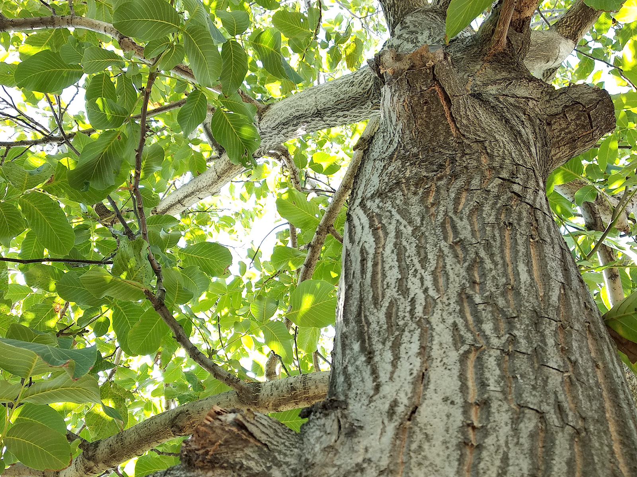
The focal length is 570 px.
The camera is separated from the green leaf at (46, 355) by 65.5 centimetres.
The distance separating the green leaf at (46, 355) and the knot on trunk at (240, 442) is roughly 24.6 centimetres.
